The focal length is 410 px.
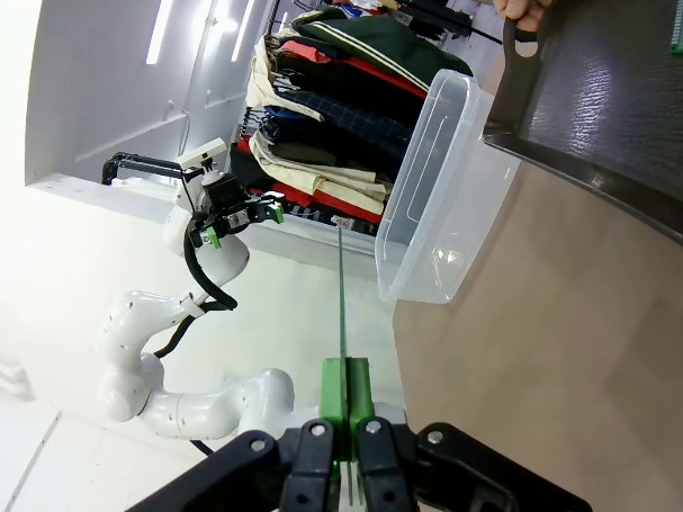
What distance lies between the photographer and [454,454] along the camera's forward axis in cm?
9.1

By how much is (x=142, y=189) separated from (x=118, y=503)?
2.147 meters

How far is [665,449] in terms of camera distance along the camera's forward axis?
17.2 cm

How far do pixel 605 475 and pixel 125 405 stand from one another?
2.761 feet

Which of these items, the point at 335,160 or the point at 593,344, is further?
the point at 335,160

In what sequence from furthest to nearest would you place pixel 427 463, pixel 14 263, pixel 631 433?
pixel 14 263, pixel 631 433, pixel 427 463

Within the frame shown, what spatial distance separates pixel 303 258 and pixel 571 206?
1.620 metres

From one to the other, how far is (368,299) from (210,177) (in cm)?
143.3

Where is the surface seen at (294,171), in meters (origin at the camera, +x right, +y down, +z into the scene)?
(-0.209, -0.374, 1.764)

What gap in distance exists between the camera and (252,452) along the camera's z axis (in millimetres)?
95

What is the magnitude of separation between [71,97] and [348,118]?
5.378 feet

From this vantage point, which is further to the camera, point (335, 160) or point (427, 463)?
point (335, 160)

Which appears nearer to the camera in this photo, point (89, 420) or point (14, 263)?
point (14, 263)

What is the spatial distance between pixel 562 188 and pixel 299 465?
0.392m

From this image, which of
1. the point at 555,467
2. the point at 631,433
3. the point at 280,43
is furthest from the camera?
the point at 280,43

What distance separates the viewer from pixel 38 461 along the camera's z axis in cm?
208.6

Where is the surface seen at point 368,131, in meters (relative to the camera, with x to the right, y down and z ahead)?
(0.111, -0.514, 1.613)

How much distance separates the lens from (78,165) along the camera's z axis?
216.5 cm

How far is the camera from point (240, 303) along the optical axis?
1976mm

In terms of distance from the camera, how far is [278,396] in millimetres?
830

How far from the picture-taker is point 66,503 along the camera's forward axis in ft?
6.396

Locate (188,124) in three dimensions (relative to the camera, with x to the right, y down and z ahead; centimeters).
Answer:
(-165.5, -143.8, 403.7)

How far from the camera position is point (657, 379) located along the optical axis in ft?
0.658
